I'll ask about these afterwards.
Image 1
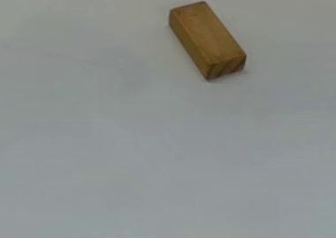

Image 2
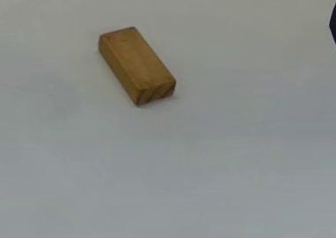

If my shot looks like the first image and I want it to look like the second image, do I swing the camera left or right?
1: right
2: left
1
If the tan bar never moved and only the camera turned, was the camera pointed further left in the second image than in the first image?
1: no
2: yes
1
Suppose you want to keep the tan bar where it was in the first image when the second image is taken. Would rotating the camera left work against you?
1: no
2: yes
1
